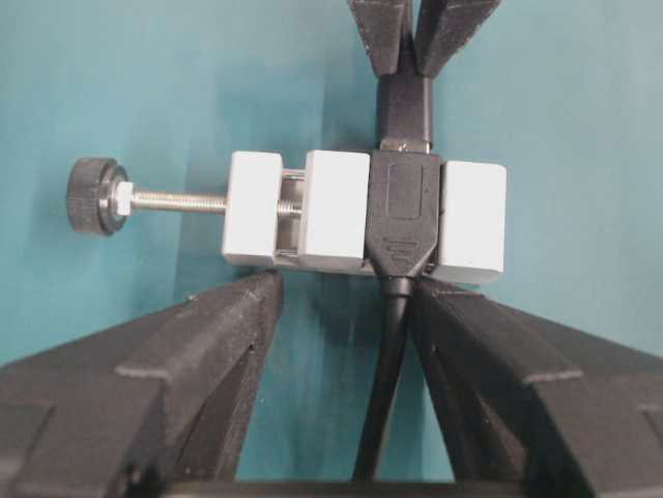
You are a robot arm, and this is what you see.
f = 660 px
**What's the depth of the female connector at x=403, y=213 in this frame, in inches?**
Around 5.5 inches

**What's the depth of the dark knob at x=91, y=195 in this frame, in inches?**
Around 5.8 inches

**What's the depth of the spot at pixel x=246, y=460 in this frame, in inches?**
Around 6.1 inches

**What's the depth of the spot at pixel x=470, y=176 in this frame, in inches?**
Around 5.6 inches

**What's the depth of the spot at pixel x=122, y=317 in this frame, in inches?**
Around 6.4 inches

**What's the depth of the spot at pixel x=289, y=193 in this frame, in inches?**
Around 6.2 inches

